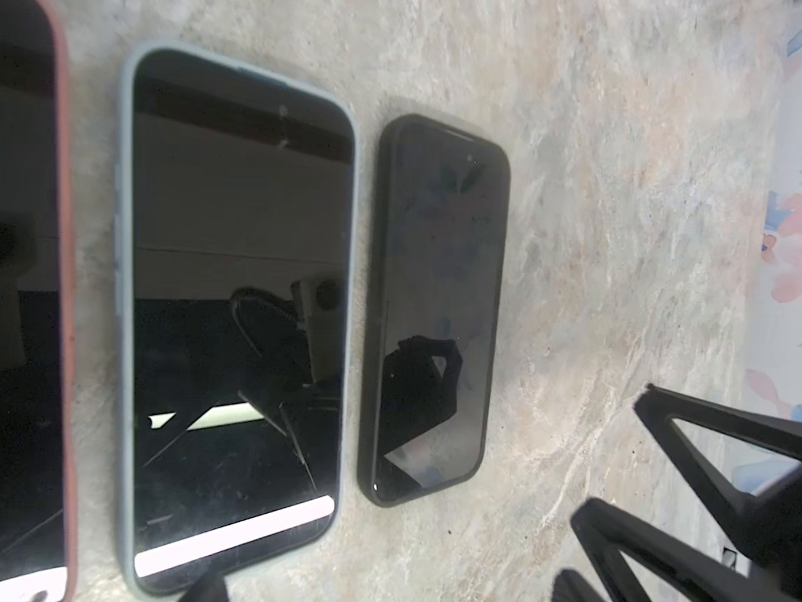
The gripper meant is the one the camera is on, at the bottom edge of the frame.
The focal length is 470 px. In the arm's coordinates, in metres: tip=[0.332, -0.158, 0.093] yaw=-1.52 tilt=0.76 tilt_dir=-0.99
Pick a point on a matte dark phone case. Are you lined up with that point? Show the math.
Matte dark phone case: at (371, 391)
Where the gripper would land if lowered vertically: (240, 477)
Error right in the picture ≈ 0.058 m
Error up in the picture ≈ 0.016 m
Picture right, in the arm's axes = (cos(yaw), sin(yaw)) = (cos(-1.52), sin(-1.52)) = (0.051, -0.999)
Picture up, in the arm's axes = (-sin(yaw), cos(yaw)) = (0.999, 0.051)
Move = error right × picture right + error up × picture up = 0.058 × (0.051, -0.999) + 0.016 × (0.999, 0.051) = (0.019, -0.057) m
Target = tip + move = (0.332, -0.158) + (0.019, -0.057) = (0.351, -0.215) m
Length of the move = √(0.019² + (-0.057)²) = 0.060 m
Lined up (within 0.02 m)? 0.060 ≥ 0.02, so no
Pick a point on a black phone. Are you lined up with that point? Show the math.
Black phone: at (440, 190)
Where the gripper would land if lowered vertically: (240, 477)
Error right in the picture ≈ 0.089 m
Error up in the picture ≈ 0.093 m
Picture right, in the arm's axes = (cos(yaw), sin(yaw)) = (cos(-1.52), sin(-1.52)) = (0.051, -0.999)
Picture up, in the arm's axes = (-sin(yaw), cos(yaw)) = (0.999, 0.051)
Move = error right × picture right + error up × picture up = 0.089 × (0.051, -0.999) + 0.093 × (0.999, 0.051) = (0.097, -0.084) m
Target = tip + move = (0.332, -0.158) + (0.097, -0.084) = (0.429, -0.242) m
Length of the move = √(0.097² + (-0.084)²) = 0.128 m
Lined up (within 0.02 m)? 0.128 ≥ 0.02, so no
